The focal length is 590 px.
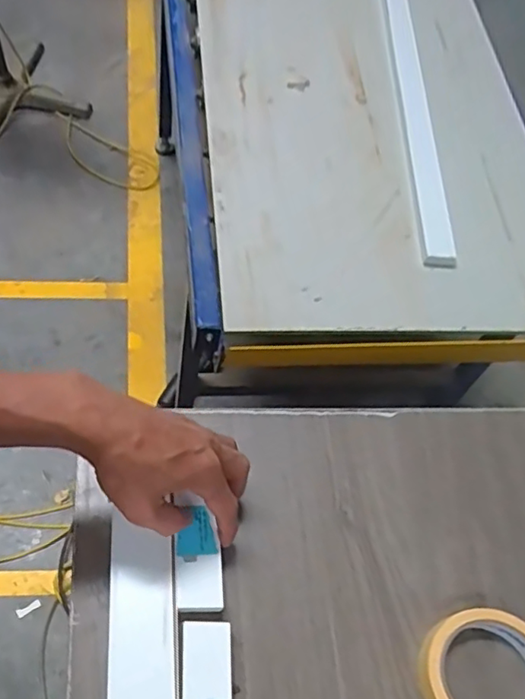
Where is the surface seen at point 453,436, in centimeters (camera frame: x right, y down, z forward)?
(16.2, 8.1, 53.5)

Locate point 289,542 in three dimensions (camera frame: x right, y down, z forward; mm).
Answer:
(21, 156, 460)

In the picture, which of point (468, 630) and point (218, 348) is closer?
point (468, 630)

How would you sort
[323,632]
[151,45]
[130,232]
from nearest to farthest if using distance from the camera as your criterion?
[323,632] → [130,232] → [151,45]

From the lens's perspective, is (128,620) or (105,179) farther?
(105,179)

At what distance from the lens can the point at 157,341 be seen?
1.667m

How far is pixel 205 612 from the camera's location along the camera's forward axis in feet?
1.316

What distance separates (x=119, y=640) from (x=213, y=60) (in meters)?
1.262

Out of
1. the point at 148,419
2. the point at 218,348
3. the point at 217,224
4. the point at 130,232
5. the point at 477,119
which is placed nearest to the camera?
the point at 148,419

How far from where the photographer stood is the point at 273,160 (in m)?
1.181

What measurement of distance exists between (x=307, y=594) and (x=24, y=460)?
1136 millimetres

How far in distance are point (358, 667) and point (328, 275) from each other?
72.0 centimetres

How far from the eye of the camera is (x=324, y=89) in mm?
1333

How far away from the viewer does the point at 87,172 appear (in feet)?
6.658

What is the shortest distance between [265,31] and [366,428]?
3.651ft

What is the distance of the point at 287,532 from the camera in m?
0.465

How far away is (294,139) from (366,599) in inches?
37.87

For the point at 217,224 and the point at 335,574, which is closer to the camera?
the point at 335,574

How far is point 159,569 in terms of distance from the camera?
1.348 ft

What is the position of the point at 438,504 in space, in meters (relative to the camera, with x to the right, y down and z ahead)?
(0.144, 0.132, 0.499)

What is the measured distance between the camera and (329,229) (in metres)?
1.095

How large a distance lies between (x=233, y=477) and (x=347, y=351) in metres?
0.593

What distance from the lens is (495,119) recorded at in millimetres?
1354
